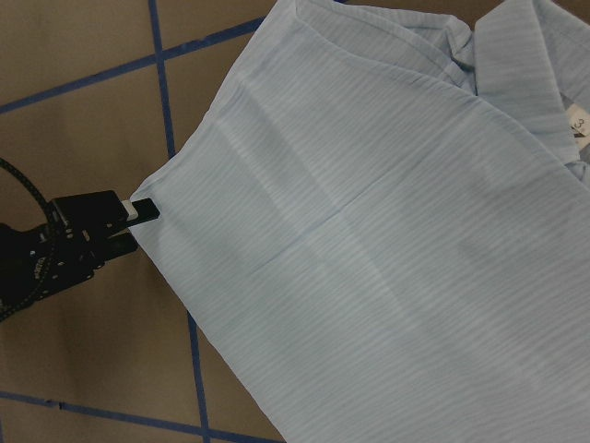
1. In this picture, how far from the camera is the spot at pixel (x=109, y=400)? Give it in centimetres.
50.7
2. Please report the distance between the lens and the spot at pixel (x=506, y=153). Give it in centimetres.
30.3
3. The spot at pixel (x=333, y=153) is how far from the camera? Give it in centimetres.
35.5
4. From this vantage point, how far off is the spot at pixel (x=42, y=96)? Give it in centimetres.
50.8
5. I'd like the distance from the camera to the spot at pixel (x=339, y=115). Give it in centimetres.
35.0
